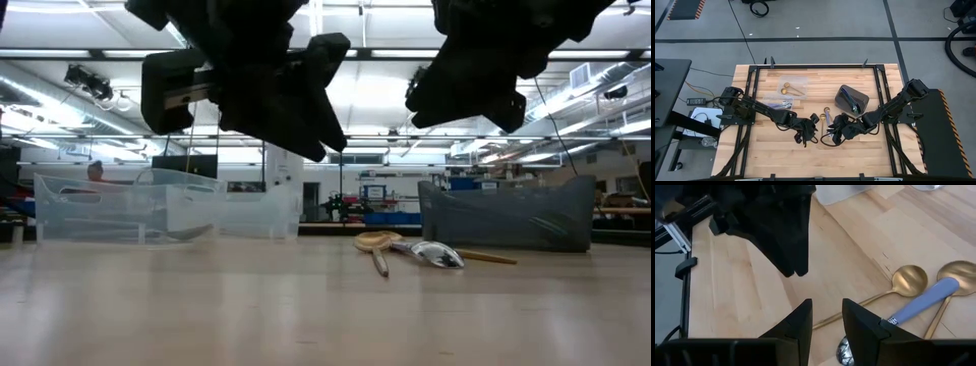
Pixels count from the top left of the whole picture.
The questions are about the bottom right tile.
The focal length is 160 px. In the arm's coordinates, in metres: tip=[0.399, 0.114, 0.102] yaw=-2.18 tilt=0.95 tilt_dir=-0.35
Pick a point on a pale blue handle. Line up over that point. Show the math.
Pale blue handle: at (928, 301)
Where the gripper would land: (853, 337)
Offset right in the image ≈ 0.091 m
Offset up in the image ≈ 0.032 m
Image right, in the arm's axes = (cos(yaw), sin(yaw)) = (cos(-2.18), sin(-2.18)) = (-0.572, -0.820)
Image up, in the arm's axes = (-sin(yaw), cos(yaw)) = (0.820, -0.572)
Move = offset right · image right + offset up · image up = 0.091 · (-0.572, -0.820) + 0.032 · (0.820, -0.572) = (-0.026, -0.093) m
Target = tip + move = (0.399, 0.114) + (-0.026, -0.093) = (0.373, 0.021) m
Distance to move = √((-0.026)² + (-0.093)²) = 0.097 m
Lined up already (within 0.02 m)? 0.097 ≥ 0.02, so no
